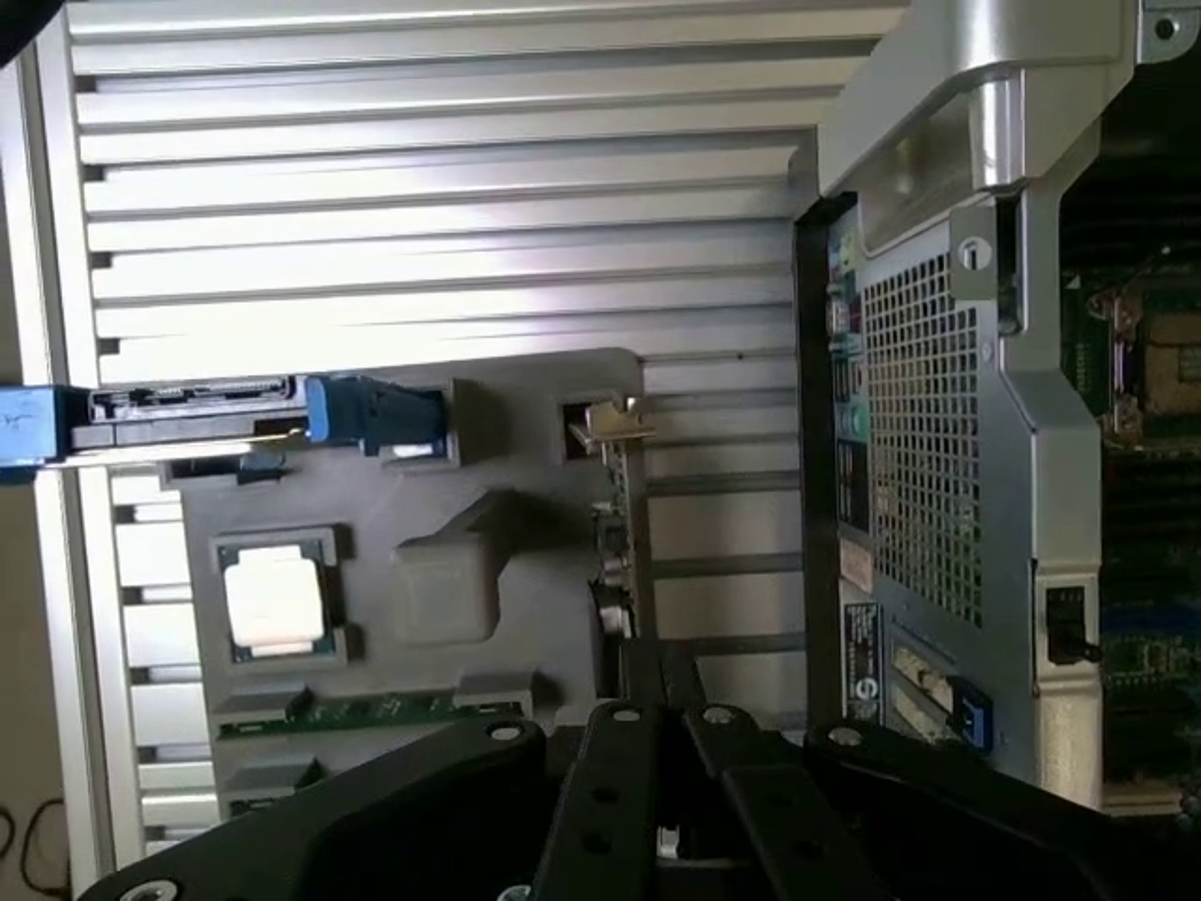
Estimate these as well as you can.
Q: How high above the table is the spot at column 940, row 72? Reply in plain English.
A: Relative to the table, the height of the spot at column 940, row 72 is 159mm.
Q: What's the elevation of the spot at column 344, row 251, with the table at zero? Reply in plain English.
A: Measured up from the table, the spot at column 344, row 251 is at 0mm.
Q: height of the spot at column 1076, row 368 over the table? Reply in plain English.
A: The spot at column 1076, row 368 is 22mm above the table.
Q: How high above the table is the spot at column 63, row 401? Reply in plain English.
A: Relative to the table, the height of the spot at column 63, row 401 is 164mm.
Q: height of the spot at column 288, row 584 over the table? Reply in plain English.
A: Relative to the table, the height of the spot at column 288, row 584 is 22mm.
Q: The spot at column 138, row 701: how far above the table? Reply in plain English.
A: Relative to the table, the height of the spot at column 138, row 701 is 0mm.
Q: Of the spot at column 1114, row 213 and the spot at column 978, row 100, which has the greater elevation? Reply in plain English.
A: Of the spot at column 1114, row 213 and the spot at column 978, row 100, the spot at column 978, row 100 is higher.
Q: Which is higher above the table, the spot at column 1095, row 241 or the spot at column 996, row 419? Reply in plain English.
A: Of the spot at column 1095, row 241 and the spot at column 996, row 419, the spot at column 996, row 419 is higher.
